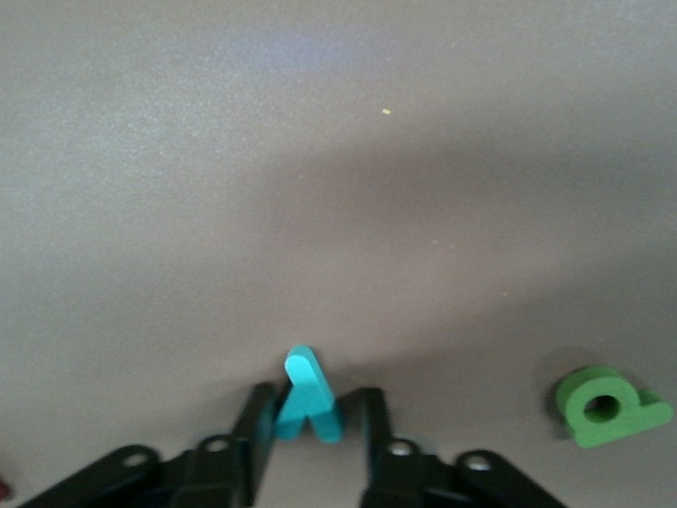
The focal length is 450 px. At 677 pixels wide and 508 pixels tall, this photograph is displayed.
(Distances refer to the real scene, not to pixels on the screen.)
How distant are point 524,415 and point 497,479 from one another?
60mm

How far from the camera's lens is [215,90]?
0.136 metres

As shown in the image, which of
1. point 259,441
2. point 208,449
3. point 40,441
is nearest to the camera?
point 208,449

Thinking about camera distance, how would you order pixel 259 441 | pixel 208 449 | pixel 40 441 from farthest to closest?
pixel 40 441 > pixel 259 441 > pixel 208 449

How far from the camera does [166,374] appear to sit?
0.159 meters

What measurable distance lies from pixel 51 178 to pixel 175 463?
0.098 metres

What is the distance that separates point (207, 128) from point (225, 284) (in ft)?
0.166

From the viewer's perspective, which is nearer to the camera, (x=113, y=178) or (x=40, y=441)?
(x=113, y=178)

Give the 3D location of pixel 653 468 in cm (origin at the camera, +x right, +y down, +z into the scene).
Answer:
(11.3, 7.7, 15.6)

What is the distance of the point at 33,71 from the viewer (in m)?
0.138

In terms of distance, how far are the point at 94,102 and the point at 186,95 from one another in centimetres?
2.9

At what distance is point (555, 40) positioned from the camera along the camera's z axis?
126mm

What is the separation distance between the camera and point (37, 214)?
14.8cm

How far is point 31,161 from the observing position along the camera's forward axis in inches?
5.67

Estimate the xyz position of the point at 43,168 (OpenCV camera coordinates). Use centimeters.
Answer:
(-9.5, -2.8, 14.4)

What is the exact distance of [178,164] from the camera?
141 mm

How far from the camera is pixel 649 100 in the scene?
12.9 cm

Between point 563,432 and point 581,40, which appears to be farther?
point 563,432

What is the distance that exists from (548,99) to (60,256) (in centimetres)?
16.5

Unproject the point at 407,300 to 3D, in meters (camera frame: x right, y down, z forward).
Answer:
(0.023, 0.015, 0.147)

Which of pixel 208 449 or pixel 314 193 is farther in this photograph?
pixel 314 193

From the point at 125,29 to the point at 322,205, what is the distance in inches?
3.10

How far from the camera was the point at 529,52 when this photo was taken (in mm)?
128
